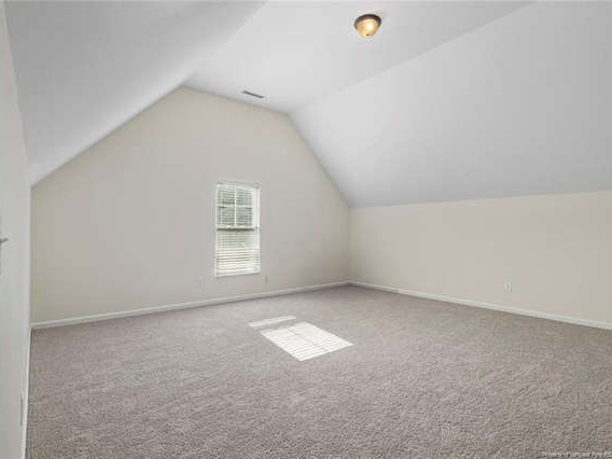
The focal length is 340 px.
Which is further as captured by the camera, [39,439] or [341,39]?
[341,39]

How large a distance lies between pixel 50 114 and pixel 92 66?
476 mm

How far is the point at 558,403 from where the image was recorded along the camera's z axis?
2.16m

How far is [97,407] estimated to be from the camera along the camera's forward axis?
7.23 ft

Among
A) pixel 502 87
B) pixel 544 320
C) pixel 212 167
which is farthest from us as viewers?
pixel 212 167

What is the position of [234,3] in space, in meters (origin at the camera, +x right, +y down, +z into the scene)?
(-0.43, -1.37, 2.09)

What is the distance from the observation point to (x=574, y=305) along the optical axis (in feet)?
13.0

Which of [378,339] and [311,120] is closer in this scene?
[378,339]

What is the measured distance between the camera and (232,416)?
6.83ft

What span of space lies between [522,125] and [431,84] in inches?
42.1

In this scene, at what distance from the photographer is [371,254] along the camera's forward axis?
6333 millimetres

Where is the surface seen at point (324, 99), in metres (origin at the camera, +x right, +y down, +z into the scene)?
(0.28, -1.89, 5.01)

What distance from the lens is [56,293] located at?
392 centimetres

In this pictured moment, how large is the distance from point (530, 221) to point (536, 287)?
0.83 m

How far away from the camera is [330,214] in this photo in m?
6.46

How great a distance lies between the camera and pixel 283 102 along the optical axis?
5251mm

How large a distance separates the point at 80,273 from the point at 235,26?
3.23 m

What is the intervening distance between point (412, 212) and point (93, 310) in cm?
472

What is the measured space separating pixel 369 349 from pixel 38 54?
299 cm

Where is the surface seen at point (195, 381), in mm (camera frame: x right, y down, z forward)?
(-808, 1119, 2546)

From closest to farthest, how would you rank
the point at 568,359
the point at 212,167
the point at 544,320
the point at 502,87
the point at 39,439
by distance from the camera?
the point at 39,439
the point at 568,359
the point at 502,87
the point at 544,320
the point at 212,167

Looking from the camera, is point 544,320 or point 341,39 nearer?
point 341,39

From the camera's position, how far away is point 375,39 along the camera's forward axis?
11.0ft
